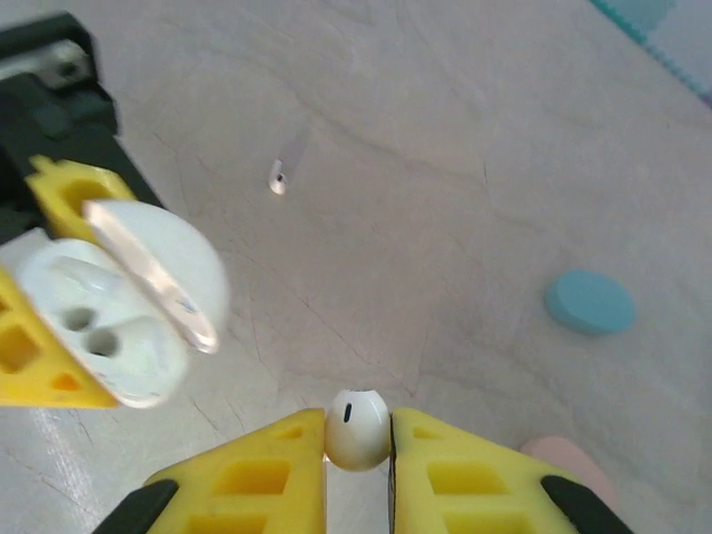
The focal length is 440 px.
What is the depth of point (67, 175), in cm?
11.6
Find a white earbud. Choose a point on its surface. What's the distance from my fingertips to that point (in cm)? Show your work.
Where the fingertips would meet: pixel (357, 433), depth ≈ 9.3 cm
White earbud: pixel (356, 427), depth ≈ 8.5 cm
Forward = object depth - fingertip depth = 8.5 - 9.3 = -0.8 cm
Right of the fingertips ≈ 0.0 cm
Down from the fingertips ≈ -0.4 cm
Straight-line distance = √(forward² + right² + down²) = √((-0.8)² + 0.0² + (-0.4)²) = 0.9 cm
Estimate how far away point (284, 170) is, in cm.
35.7
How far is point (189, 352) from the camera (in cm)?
11.3
